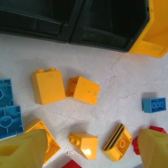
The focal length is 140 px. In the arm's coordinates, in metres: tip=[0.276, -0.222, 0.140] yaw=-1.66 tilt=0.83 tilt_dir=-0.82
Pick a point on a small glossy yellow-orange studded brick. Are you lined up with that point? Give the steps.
Small glossy yellow-orange studded brick: at (83, 145)
Going straight down, the gripper lands at: (40, 119)
Error right in the image ≈ 0.051 m
Error up in the image ≈ -0.037 m
Image right, in the arm's axes = (cos(yaw), sin(yaw)) = (cos(-1.66), sin(-1.66)) = (-0.089, -0.996)
Image up, in the arm's axes = (-sin(yaw), cos(yaw)) = (0.996, -0.089)
Move = error right * image right + error up * image up = 0.051 * (-0.089, -0.996) + (-0.037) * (0.996, -0.089) = (-0.041, -0.048) m
Target = tip + move = (0.276, -0.222) + (-0.041, -0.048) = (0.235, -0.270) m
Distance to move = sqrt((-0.041)^2 + (-0.048)^2) = 0.063 m
Lined up (within 0.02 m)? 0.063 >= 0.02, so no
